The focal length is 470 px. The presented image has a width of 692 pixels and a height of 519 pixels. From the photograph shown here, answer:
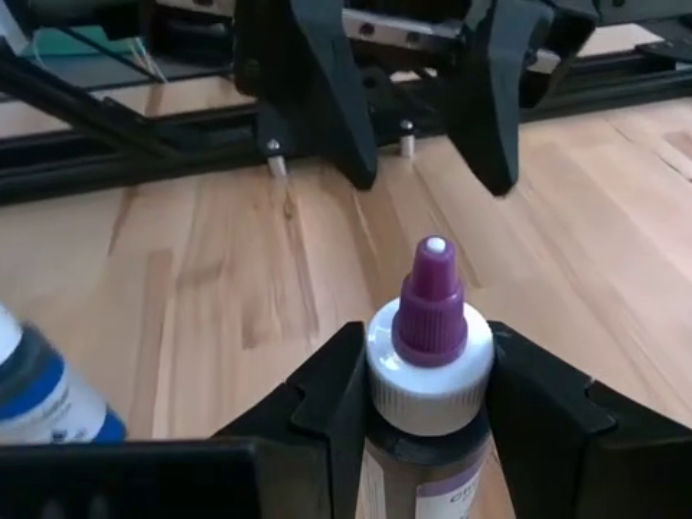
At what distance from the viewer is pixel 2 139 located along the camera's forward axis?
0.416m

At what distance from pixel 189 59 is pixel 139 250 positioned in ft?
0.568

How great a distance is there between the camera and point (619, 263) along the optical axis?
0.280m

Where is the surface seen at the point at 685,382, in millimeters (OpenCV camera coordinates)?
(172, 63, 221)

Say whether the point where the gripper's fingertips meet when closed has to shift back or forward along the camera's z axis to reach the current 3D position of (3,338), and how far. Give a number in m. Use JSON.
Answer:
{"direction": "forward", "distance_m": 0.060}

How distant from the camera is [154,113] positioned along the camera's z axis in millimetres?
466

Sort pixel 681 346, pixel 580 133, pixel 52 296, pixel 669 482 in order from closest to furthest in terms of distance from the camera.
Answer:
pixel 669 482
pixel 681 346
pixel 52 296
pixel 580 133

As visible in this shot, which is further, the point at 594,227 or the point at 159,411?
the point at 594,227

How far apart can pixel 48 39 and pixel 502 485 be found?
3.242 metres

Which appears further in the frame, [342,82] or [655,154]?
[655,154]

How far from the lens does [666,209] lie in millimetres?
311

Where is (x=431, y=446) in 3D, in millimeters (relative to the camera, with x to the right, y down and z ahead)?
(18, 38, 93)

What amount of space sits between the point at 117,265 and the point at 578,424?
0.318 meters

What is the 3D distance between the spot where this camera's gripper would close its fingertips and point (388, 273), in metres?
0.185

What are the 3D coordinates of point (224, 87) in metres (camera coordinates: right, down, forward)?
(-0.126, -0.180, 0.499)

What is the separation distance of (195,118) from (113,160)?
0.074m

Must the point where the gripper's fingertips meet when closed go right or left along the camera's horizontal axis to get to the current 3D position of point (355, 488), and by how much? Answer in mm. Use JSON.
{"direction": "left", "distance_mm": 18}

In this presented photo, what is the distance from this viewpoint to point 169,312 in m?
0.287

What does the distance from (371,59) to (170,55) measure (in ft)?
0.262

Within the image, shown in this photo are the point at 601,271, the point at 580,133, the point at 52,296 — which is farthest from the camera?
the point at 580,133

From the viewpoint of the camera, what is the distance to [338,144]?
0.495 ft

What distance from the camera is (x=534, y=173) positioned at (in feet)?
1.157

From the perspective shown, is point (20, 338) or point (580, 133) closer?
point (20, 338)

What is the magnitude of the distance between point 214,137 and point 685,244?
0.349 metres

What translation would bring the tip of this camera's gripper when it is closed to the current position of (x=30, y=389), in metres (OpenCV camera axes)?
(-0.133, 0.028, 0.069)

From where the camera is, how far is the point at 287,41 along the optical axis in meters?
0.160

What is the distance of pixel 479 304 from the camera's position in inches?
10.55
